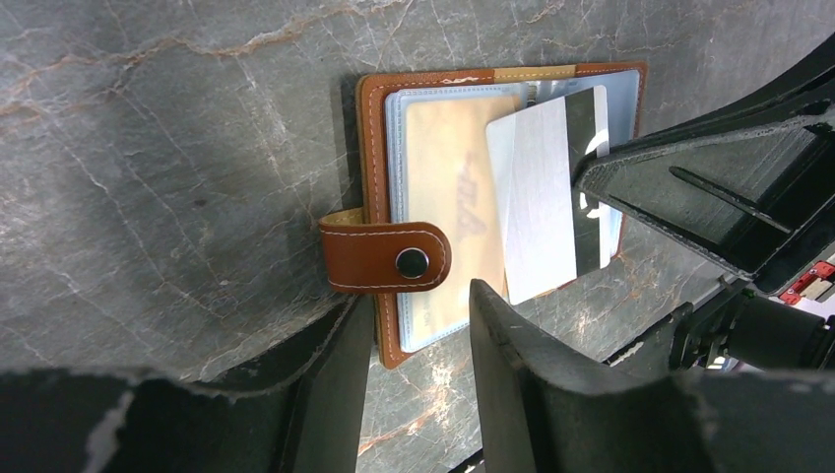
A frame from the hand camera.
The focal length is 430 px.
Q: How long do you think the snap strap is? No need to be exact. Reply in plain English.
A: It's about 4 centimetres long.
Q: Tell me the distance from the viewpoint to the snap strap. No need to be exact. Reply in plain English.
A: Its depth is about 13 centimetres.
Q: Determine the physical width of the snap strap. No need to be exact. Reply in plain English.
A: 2 centimetres wide.
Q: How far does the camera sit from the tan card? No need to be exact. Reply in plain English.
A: I'd say 14 centimetres.
